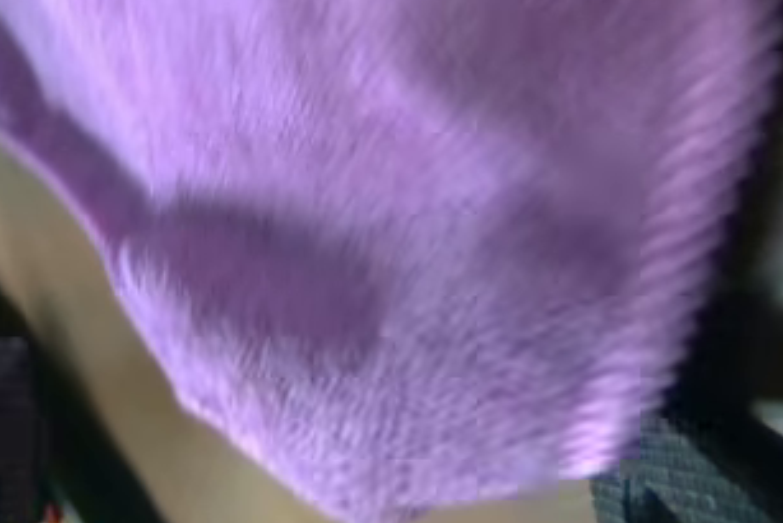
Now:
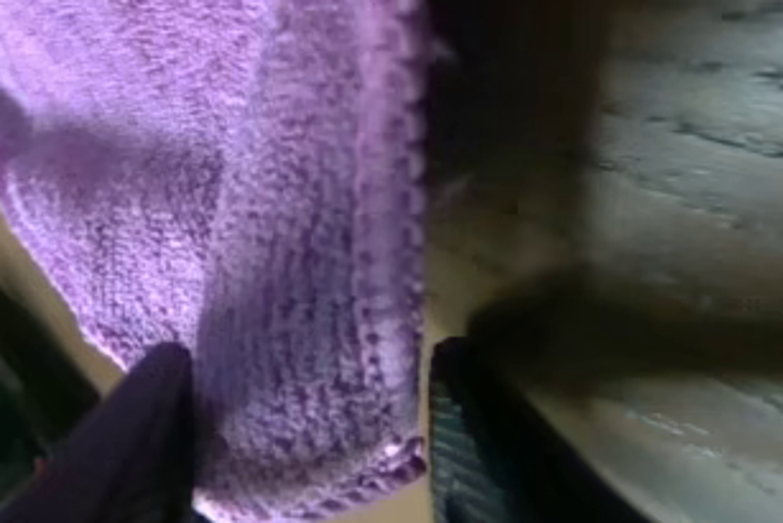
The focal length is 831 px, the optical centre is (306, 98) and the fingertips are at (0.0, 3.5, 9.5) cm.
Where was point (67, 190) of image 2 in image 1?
[201, 290]
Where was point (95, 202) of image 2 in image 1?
[237, 312]
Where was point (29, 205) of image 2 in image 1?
[144, 285]
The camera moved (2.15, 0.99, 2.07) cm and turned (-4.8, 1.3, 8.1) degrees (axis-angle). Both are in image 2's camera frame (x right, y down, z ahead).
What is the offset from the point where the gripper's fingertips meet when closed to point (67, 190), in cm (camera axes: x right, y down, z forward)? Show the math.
Match in image 1: (201, 290)
Lens distortion: small
Without the rotation = (201, 290) rotated by (4.8, -1.3, -8.1) degrees = (207, 232)
Parallax in x = 207 - 67 = 140 px
Pixels from centre = 207 - 306 = -99 px
Depth = (focal length × move right - pixels from centre × move ahead) / parallax = (831 × 2.15 - (-99) × 2.07) / 140 = (1786.65 - (-204.93)) / 140 = 1991.58 / 140 = 14.2 cm
Right of the camera = (x - centre x) × depth / focal length = (67 - 306) × 14.2 / 831 = -4.1 cm
Down from the camera = (y - centre y) × depth / focal length = (190 - 98) × 14.2 / 831 = 1.6 cm
Offset = (right, down, depth) - fingertips = (-4.1, 1.6, 14.2) - (0.0, 3.5, 9.5) = (-4.1, -1.9, 4.7) cm
Is that point where the fingertips would close? no
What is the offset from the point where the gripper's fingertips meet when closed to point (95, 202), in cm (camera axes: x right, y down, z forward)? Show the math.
Match in image 1: (237, 312)
Lens distortion: small
Without the rotation = (237, 312) rotated by (4.8, -1.3, -8.1) degrees = (245, 248)
Parallax in x = 245 - 95 = 150 px
Pixels from centre = 245 - 306 = -61 px
Depth = (focal length × move right - pixels from centre × move ahead) / parallax = (831 × 2.15 - (-61) × 2.07) / 150 = (1786.65 - (-126.27)) / 150 = 1912.92 / 150 = 12.8 cm
Right of the camera = (x - centre x) × depth / focal length = (95 - 306) × 12.8 / 831 = -3.3 cm
Down from the camera = (y - centre y) × depth / focal length = (202 - 98) × 12.8 / 831 = 1.6 cm
Offset = (right, down, depth) - fingertips = (-3.3, 1.6, 12.8) - (0.0, 3.5, 9.5) = (-3.3, -1.9, 3.3) cm
Is that point where the fingertips would close? no
